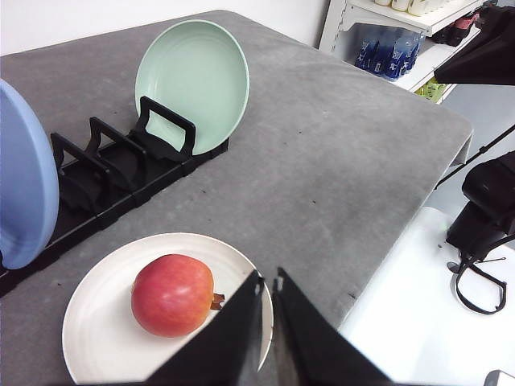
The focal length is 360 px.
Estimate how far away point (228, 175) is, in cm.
57.3
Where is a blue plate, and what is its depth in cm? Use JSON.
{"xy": [29, 185], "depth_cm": 34.6}
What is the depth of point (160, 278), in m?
0.32
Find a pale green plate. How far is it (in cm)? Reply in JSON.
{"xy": [194, 70], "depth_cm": 58.6}
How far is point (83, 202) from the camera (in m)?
0.46
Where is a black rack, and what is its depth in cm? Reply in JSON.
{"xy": [86, 205], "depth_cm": 45.5}
